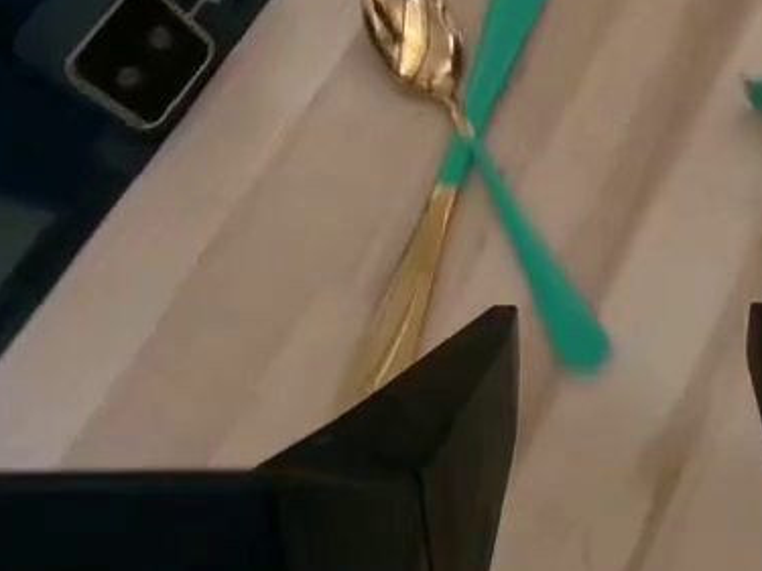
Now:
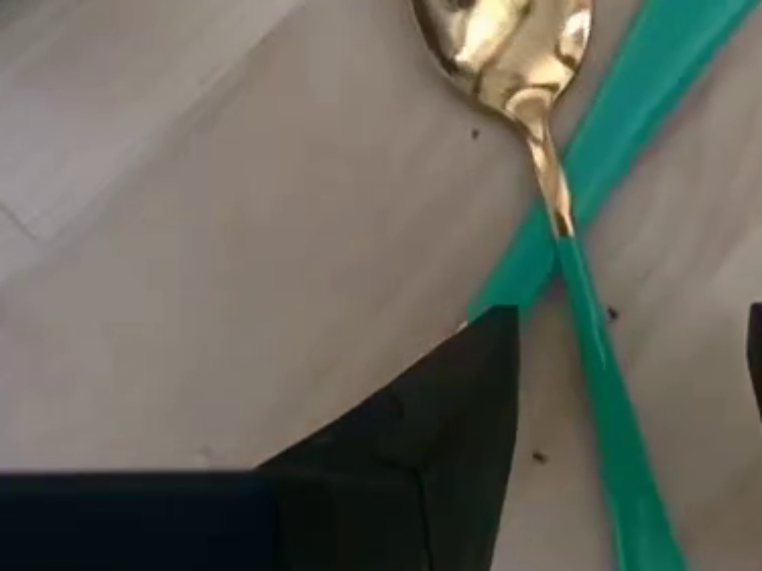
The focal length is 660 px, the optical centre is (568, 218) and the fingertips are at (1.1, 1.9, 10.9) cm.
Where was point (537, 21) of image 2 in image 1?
[434, 44]
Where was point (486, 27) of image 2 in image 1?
[411, 53]
